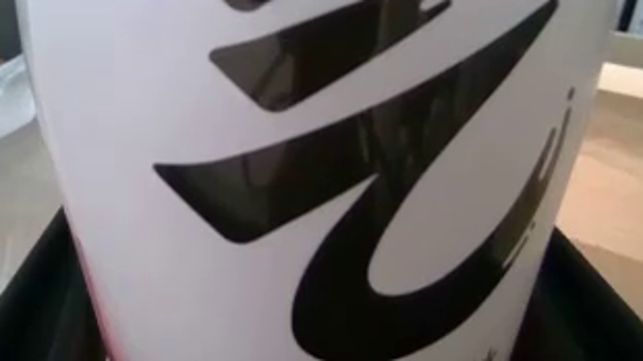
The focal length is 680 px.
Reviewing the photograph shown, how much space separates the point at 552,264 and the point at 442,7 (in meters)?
0.06

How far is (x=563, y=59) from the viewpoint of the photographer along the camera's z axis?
2.72 inches

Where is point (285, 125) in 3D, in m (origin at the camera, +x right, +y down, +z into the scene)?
(-0.003, -0.005, 0.062)

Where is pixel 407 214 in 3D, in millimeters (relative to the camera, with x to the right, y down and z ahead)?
(8, 4, 68)

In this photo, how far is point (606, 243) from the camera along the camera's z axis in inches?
24.52

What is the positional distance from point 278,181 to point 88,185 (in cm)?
2.2

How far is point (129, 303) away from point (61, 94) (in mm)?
25

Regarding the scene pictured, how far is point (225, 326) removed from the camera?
0.237 ft

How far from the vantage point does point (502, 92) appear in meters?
0.07

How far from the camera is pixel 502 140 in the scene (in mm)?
69

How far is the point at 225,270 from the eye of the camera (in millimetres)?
69

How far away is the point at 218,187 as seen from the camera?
6.5cm

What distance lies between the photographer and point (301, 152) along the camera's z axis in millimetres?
63

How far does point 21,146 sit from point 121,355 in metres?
0.48

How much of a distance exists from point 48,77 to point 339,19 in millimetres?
31

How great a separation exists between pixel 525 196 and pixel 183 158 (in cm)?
3.6

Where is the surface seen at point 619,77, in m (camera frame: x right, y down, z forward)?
(0.197, -0.067, 0.481)

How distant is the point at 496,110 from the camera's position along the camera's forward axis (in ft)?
0.22
